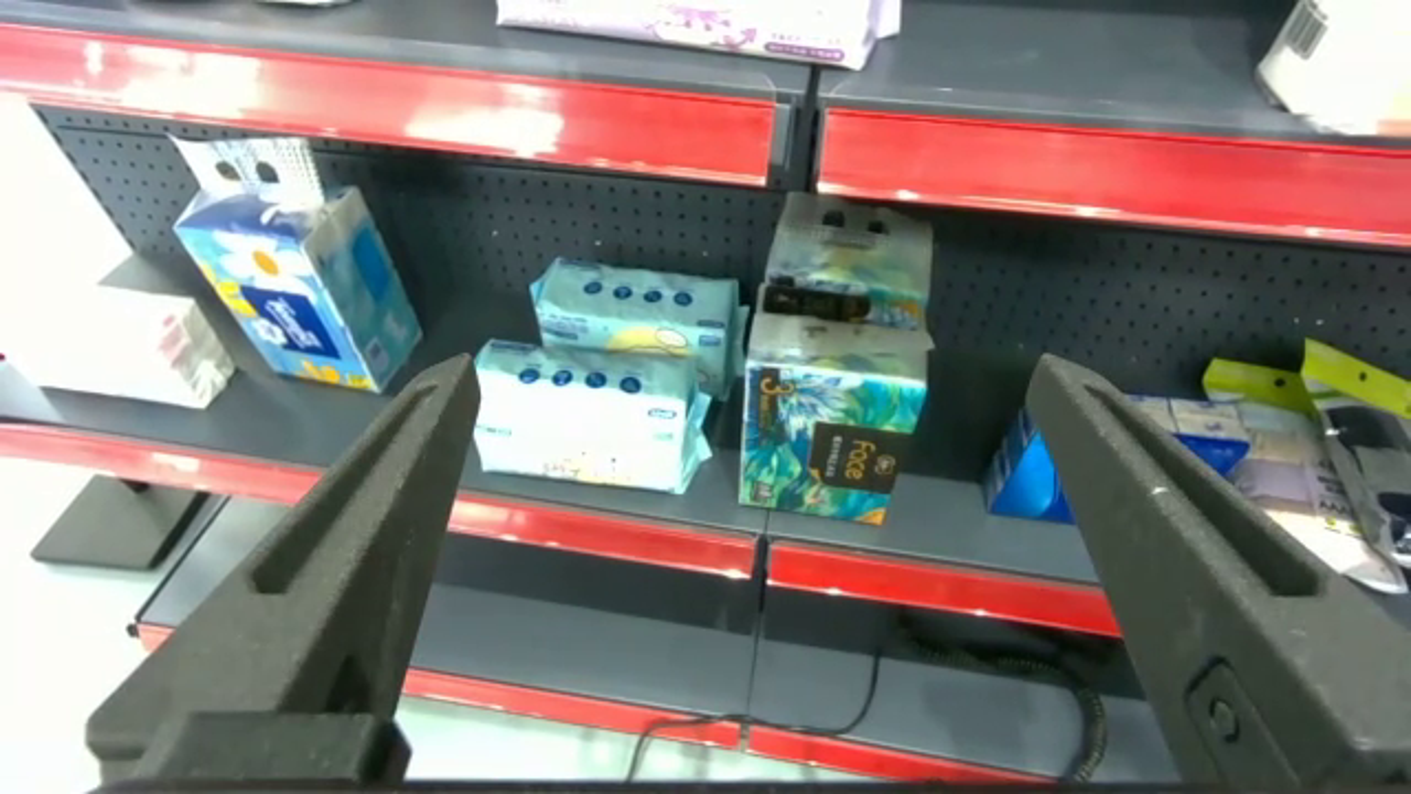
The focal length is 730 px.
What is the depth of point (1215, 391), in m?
0.742
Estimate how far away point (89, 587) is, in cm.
138.1
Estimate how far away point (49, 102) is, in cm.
42.0
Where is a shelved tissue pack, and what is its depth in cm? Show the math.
Position in the image: (589, 417)
Edges: (585, 482), (598, 350)
Size in the image = √((598 - 585)² + (482 - 350)²) = 133 px
Physical size ≈ 12.0 cm
Distance from the camera = focal length × physical size / size in the image = 730 × 12.0 / 133 = 65.9 cm
